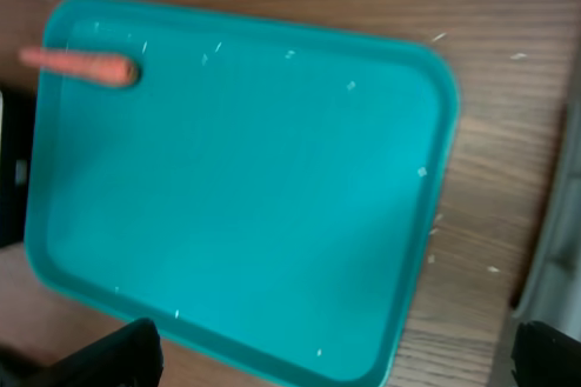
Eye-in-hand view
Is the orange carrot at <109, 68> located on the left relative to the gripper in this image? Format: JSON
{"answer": true}
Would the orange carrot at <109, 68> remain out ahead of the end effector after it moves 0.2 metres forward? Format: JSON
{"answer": true}
